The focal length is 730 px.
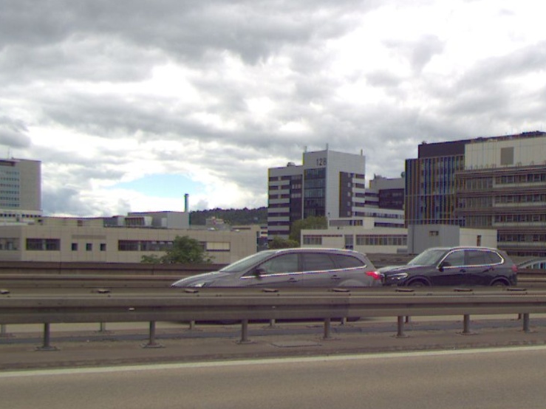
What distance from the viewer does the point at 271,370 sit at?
26.5 ft

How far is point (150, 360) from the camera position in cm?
871

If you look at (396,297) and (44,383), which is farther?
(396,297)

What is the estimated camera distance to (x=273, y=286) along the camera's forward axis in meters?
12.0

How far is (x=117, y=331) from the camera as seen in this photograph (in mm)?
10581

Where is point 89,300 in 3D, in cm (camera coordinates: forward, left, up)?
(955, 230, -119)

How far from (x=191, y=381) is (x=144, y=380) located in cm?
47

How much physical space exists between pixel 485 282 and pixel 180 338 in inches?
270

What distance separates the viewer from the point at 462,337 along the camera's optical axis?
11.0 m

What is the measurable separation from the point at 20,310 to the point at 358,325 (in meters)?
5.19

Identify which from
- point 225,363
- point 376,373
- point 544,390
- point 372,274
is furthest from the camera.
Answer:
point 372,274

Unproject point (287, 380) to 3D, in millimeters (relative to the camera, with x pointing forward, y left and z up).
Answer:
(7546, -157, -1767)

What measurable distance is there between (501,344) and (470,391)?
3.78 metres

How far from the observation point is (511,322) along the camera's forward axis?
12794 mm

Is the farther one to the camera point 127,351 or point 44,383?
point 127,351

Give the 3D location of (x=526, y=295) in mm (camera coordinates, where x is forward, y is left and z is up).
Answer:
(12202, -4427, -1510)

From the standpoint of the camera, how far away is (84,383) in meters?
7.32

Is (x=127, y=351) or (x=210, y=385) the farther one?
(x=127, y=351)

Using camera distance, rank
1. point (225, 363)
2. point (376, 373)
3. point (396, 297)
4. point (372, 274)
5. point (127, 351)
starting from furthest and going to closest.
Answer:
point (372, 274)
point (396, 297)
point (127, 351)
point (225, 363)
point (376, 373)

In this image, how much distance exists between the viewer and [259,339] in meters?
10.1

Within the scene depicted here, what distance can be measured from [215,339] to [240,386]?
112 inches

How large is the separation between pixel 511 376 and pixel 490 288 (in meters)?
6.45

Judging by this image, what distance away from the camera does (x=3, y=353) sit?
862 cm
